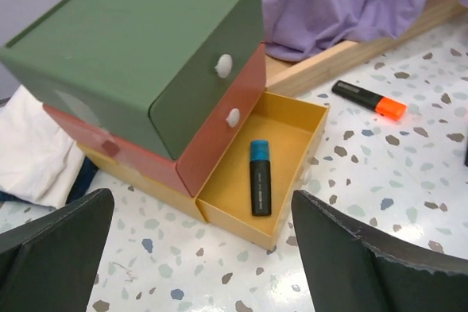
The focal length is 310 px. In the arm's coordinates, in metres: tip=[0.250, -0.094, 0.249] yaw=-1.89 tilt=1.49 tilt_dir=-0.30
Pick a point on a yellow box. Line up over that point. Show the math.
Yellow box: at (292, 124)
Where the gripper would land: (253, 297)
Gap right in the image ≈ 0.073 m
Gap up in the image ≈ 0.224 m
Image right, in the arm's axes = (cos(yaw), sin(yaw)) = (cos(-1.89), sin(-1.89)) = (-0.314, -0.949)
Image up, in the arm's axes = (-sin(yaw), cos(yaw)) = (0.949, -0.314)
Move = gap right · image right + gap up · image up = 0.073 · (-0.314, -0.949) + 0.224 · (0.949, -0.314) = (0.190, -0.140) m
New position = tip + move = (0.250, -0.094) + (0.190, -0.140) = (0.440, -0.234) m
Distance to move = √(0.190² + (-0.140)²) = 0.236 m
Lined up already (within 0.02 m)? 0.236 ≥ 0.02, so no
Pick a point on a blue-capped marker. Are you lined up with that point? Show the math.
Blue-capped marker: at (260, 153)
Where the gripper would land: (253, 297)
Gap right in the image ≈ 0.023 m
Gap up in the image ≈ 0.172 m
Image right, in the arm's axes = (cos(yaw), sin(yaw)) = (cos(-1.89), sin(-1.89)) = (-0.314, -0.949)
Image up, in the arm's axes = (-sin(yaw), cos(yaw)) = (0.949, -0.314)
Move = gap right · image right + gap up · image up = 0.023 · (-0.314, -0.949) + 0.172 · (0.949, -0.314) = (0.156, -0.076) m
New position = tip + move = (0.250, -0.094) + (0.156, -0.076) = (0.406, -0.170) m
Distance to move = √(0.156² + (-0.076)²) = 0.174 m
Lined up (within 0.02 m)? 0.174 ≥ 0.02, so no
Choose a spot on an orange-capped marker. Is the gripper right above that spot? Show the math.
Orange-capped marker: at (384, 105)
Where the gripper would land: (253, 297)
Gap right in the image ≈ 0.203 m
Gap up in the image ≈ 0.236 m
Image right, in the arm's axes = (cos(yaw), sin(yaw)) = (cos(-1.89), sin(-1.89)) = (-0.314, -0.949)
Image up, in the arm's axes = (-sin(yaw), cos(yaw)) = (0.949, -0.314)
Move = gap right · image right + gap up · image up = 0.203 · (-0.314, -0.949) + 0.236 · (0.949, -0.314) = (0.160, -0.267) m
New position = tip + move = (0.250, -0.094) + (0.160, -0.267) = (0.410, -0.361) m
Distance to move = √(0.160² + (-0.267)²) = 0.311 m
Lined up (within 0.02 m)? 0.311 ≥ 0.02, so no
